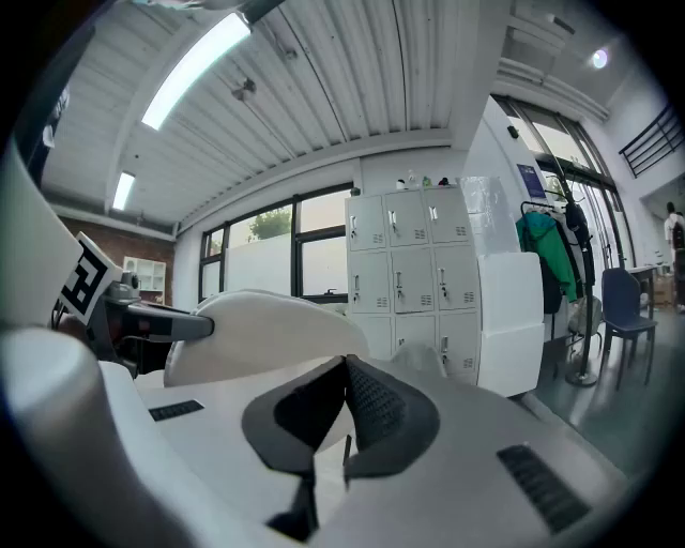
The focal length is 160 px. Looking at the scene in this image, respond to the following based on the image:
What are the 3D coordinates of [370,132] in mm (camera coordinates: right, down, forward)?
(322, -1825, 1664)

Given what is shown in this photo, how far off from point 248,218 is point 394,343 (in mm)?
3194

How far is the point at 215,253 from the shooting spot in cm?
300.4

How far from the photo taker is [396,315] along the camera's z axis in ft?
3.490

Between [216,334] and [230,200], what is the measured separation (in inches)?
127.31

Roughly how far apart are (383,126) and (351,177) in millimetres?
787

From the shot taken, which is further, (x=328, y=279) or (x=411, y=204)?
(x=328, y=279)

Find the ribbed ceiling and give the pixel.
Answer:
[321, 96]

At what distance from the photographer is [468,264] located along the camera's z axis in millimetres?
954

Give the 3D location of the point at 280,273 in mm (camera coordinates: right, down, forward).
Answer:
(-967, -28, 2342)

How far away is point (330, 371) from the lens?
0.089m

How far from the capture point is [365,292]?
114.4 centimetres

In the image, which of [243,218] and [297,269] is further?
[243,218]

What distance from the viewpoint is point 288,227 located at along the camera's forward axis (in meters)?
2.421

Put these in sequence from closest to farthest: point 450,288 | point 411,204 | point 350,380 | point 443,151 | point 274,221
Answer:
point 350,380, point 450,288, point 411,204, point 443,151, point 274,221

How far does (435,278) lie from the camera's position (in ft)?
3.324

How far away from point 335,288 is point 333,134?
1996 millimetres

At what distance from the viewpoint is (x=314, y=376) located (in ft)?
0.261
